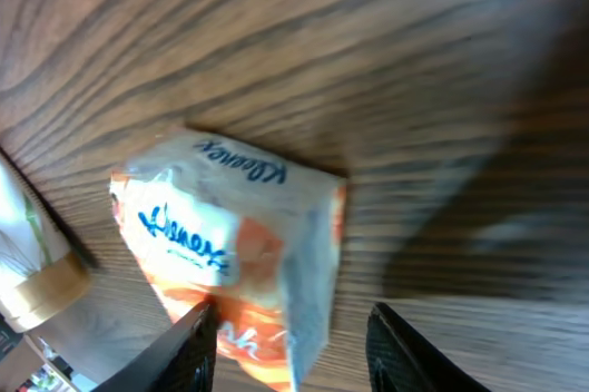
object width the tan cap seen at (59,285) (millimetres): 25
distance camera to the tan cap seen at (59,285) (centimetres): 20.4
